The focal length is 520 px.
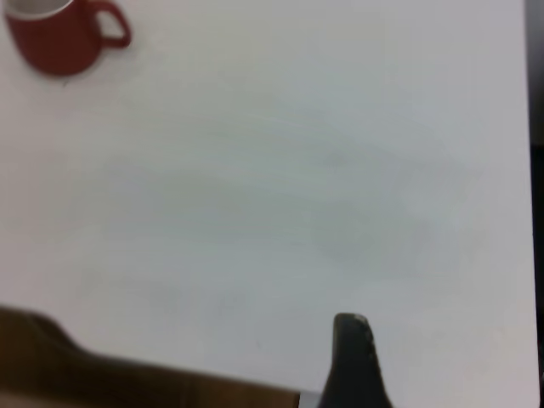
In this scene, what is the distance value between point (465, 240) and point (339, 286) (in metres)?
0.14

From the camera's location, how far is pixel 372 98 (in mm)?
584

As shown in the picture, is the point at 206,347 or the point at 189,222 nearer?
the point at 206,347

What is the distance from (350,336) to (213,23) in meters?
0.57

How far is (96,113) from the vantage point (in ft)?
1.85

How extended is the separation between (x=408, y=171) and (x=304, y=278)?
16.4 centimetres

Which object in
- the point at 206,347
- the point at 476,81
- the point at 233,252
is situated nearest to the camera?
the point at 206,347

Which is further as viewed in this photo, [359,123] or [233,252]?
[359,123]

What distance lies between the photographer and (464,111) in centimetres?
58.1

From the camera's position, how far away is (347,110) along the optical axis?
57.7 cm

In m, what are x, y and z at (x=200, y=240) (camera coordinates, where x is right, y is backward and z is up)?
(-0.066, -0.509, -0.032)

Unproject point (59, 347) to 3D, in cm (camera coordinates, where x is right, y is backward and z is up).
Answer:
(-18.4, -46.4, -12.4)

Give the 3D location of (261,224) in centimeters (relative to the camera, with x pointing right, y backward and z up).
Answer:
(-0.6, -51.8, -1.7)

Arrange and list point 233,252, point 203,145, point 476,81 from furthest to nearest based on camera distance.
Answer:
point 476,81 > point 203,145 > point 233,252

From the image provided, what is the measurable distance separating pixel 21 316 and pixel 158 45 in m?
0.33

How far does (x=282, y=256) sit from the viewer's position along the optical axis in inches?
19.88

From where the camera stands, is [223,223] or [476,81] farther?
[476,81]

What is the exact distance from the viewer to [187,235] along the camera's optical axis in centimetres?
51.1

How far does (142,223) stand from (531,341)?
38.3cm

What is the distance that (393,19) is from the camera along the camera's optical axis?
0.63 m

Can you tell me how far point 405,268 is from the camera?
50.4 centimetres

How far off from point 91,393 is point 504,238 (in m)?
0.41

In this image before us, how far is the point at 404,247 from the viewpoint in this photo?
512mm
